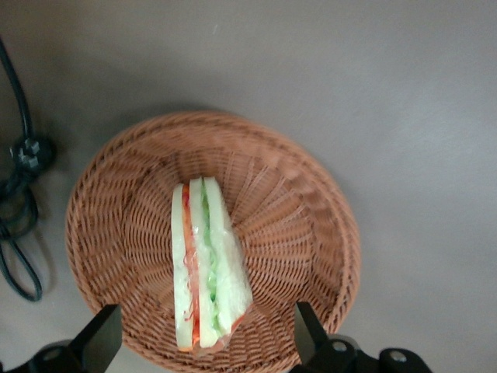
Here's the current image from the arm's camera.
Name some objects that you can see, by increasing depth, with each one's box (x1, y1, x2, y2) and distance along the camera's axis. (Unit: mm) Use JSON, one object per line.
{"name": "wrapped sandwich", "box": [172, 178, 252, 355], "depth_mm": 241}
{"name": "black power cord", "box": [0, 37, 55, 302], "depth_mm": 309}
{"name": "brown wicker basket", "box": [66, 112, 360, 372], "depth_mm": 317}

